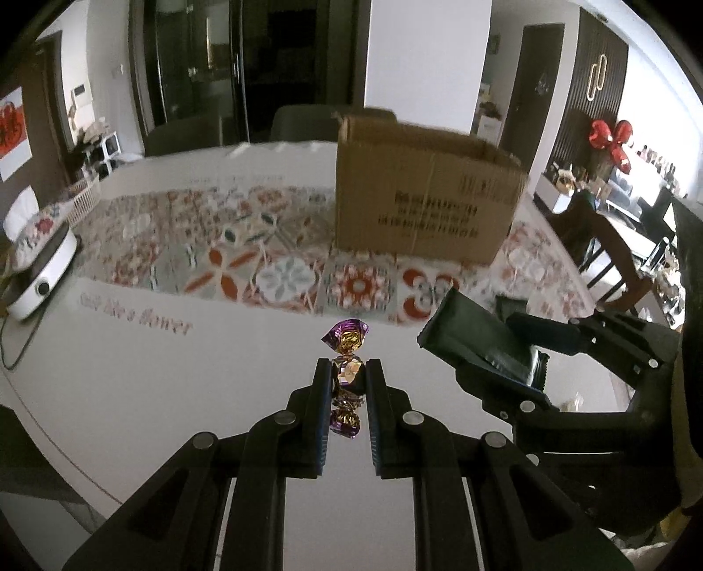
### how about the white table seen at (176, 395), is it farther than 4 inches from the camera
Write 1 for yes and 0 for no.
1

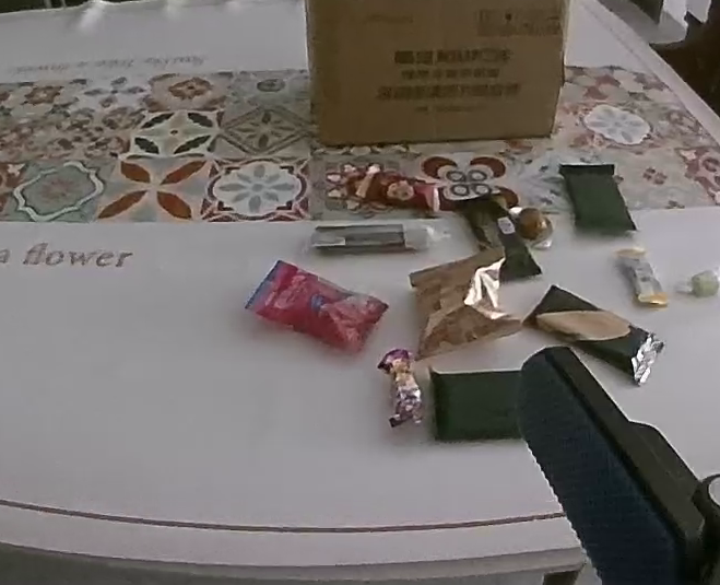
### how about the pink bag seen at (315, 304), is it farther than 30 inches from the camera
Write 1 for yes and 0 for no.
0

